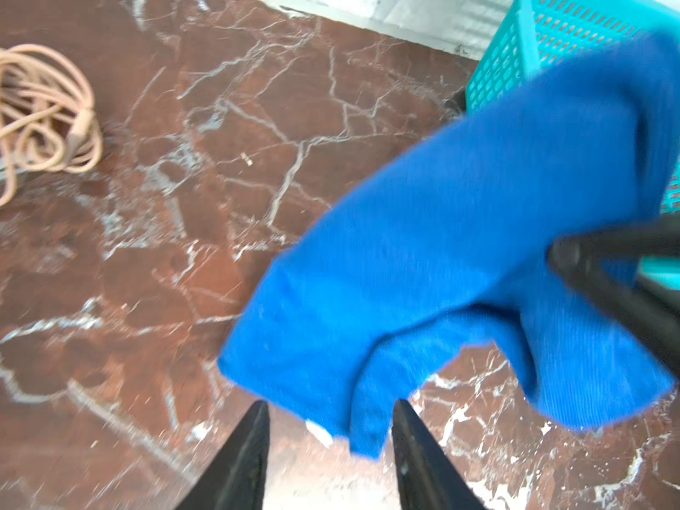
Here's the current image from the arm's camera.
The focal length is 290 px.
* **the blue towel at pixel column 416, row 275 sideways correction:** right: 5 cm
* **the blue towel forward distance from tips along the gripper's pointing direction:** 7 cm
